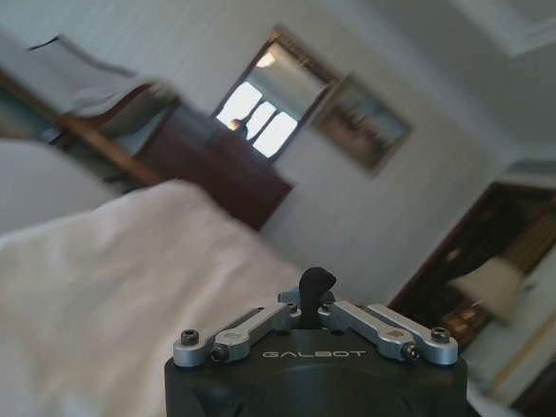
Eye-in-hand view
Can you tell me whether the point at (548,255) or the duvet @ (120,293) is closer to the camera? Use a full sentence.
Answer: From the camera's viewpoint, the closer of the point at (548,255) and the duvet @ (120,293) is the duvet @ (120,293).
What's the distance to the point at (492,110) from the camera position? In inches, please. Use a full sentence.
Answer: From where the picture was taken, the point at (492,110) is about 128.3 inches away.
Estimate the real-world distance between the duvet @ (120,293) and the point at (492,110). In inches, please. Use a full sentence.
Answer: distance from the duvet @ (120,293) to the point at (492,110) is roughly 140.5 inches
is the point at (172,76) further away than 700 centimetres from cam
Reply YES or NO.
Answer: NO
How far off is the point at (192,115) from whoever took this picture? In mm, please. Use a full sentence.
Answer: The z-distance from the camera to the point at (192,115) is 2867 millimetres.
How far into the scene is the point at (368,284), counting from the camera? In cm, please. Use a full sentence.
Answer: The distance between the lens and the point at (368,284) is 364.8 centimetres.
